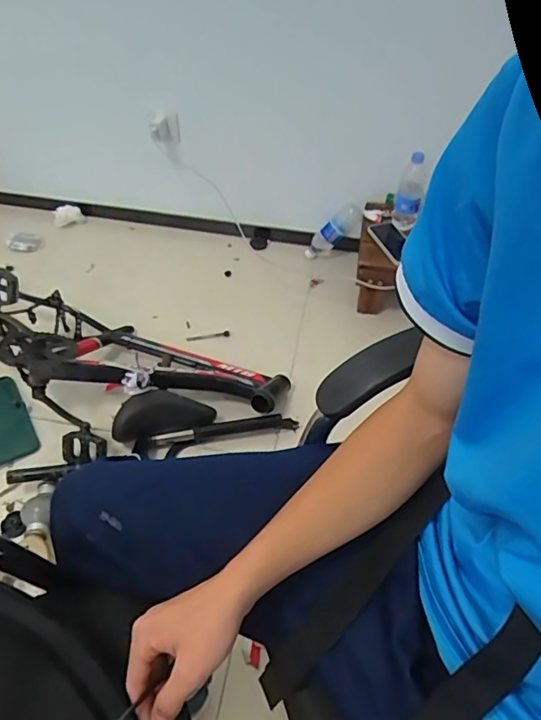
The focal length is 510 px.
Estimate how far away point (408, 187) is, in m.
1.358
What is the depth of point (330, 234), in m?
1.578
